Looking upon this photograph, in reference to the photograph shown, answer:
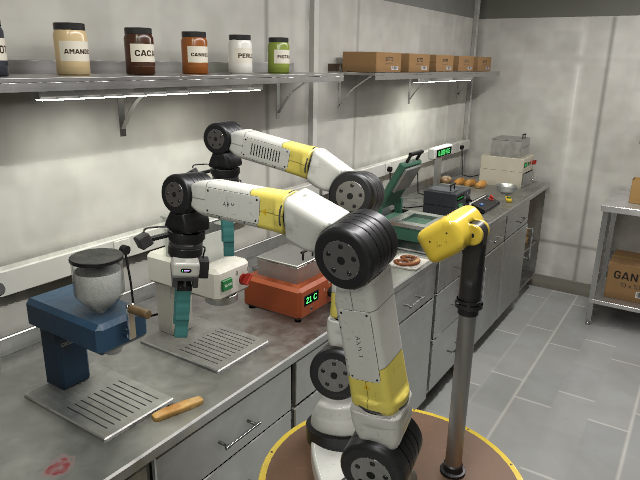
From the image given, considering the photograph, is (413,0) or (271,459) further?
(413,0)

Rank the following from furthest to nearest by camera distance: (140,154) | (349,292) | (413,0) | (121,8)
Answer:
(413,0)
(140,154)
(121,8)
(349,292)

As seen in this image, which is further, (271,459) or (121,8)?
(121,8)

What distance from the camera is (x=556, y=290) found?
4773 mm

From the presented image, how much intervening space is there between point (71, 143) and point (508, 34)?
12.180ft

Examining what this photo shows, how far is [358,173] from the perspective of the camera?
121.7cm

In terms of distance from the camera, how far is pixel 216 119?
7.835ft

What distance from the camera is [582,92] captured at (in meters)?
4.330

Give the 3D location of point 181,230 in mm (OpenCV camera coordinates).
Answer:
(-249, -17, 1048)

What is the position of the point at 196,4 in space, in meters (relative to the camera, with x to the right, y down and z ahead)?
(-0.464, -0.884, 2.192)

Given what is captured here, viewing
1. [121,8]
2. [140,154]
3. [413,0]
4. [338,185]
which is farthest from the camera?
[413,0]

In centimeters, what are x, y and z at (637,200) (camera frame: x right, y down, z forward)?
(212.7, -26.5, 391.0)

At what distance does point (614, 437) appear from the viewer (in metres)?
2.899

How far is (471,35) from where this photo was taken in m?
4.592

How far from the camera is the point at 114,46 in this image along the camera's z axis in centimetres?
193.0

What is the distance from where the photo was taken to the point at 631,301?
4045 mm

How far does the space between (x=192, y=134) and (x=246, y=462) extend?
4.082 feet

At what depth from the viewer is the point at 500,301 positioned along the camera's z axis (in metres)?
3.931

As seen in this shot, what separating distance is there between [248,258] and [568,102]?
2.996 metres

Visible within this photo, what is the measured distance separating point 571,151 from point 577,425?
2280mm

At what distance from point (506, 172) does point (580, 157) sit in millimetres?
608

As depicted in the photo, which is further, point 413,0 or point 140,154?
point 413,0

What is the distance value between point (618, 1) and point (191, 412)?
4.098 m
